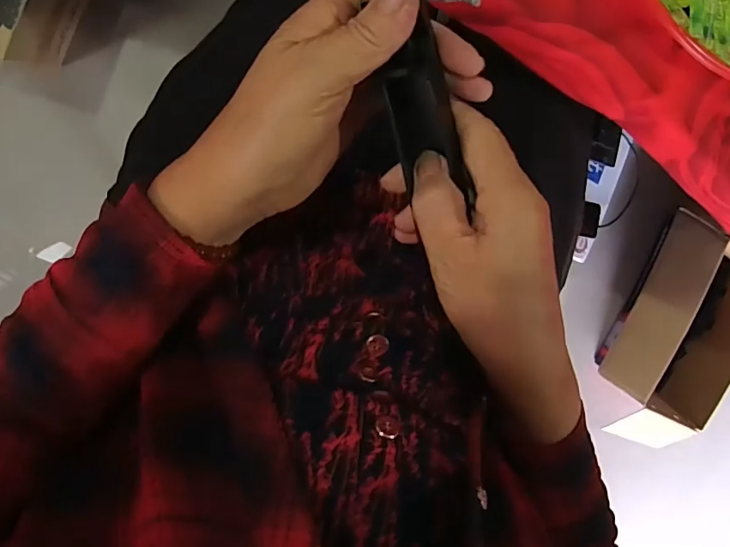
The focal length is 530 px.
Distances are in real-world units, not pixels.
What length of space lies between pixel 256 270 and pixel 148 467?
147 millimetres

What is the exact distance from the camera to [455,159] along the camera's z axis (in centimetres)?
24.6

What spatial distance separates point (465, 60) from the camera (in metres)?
0.232

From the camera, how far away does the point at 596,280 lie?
3.327ft

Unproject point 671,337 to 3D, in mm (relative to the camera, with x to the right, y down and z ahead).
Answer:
(564, 102, 843)

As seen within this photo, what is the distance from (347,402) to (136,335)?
0.107 m

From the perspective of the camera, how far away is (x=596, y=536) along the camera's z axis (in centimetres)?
29.6

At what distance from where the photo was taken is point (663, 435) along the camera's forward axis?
94.5 centimetres

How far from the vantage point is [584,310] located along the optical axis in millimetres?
1014

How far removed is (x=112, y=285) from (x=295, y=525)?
0.136 meters

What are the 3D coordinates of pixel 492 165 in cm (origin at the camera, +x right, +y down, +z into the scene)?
(5.9, -4.9, 23.3)

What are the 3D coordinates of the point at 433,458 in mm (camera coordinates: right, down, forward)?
(34, 87, 239)

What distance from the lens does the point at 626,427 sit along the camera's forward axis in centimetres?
93.4

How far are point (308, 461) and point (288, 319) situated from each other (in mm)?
81

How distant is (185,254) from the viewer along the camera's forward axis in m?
0.229

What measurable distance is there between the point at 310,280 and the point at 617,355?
77.9 centimetres

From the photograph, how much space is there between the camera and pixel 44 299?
22.7 cm
